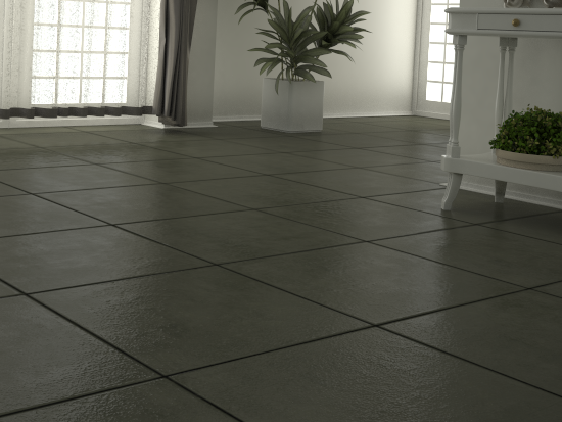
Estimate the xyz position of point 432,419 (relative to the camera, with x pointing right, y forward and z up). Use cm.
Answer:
(27, 167, -36)

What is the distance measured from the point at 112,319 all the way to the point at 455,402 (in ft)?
2.59

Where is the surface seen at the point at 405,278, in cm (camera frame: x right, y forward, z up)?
(35, 260, -18)

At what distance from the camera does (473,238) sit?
3160 millimetres

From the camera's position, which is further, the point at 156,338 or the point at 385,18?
the point at 385,18

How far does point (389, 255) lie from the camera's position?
284 cm

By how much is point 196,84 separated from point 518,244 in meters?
3.48

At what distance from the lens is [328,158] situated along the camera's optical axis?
4954mm

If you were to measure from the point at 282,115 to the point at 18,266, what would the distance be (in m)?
3.84

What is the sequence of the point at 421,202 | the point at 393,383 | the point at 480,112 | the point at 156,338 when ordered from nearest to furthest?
the point at 393,383
the point at 156,338
the point at 421,202
the point at 480,112

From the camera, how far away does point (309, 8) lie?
19.0 feet

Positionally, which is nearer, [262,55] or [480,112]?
[480,112]

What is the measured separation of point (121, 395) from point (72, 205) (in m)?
1.74

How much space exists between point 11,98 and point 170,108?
0.97 metres

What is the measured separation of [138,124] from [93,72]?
69 centimetres

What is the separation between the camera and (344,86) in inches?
296

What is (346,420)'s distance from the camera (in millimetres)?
1645

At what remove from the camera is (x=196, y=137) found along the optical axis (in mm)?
5609

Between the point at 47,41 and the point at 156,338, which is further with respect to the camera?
the point at 47,41

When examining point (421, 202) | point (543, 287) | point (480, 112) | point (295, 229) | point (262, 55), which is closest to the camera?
point (543, 287)

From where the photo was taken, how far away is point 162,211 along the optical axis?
3.32 m

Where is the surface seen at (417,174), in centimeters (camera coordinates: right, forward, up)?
(68, 457, 19)

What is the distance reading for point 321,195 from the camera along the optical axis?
382 centimetres
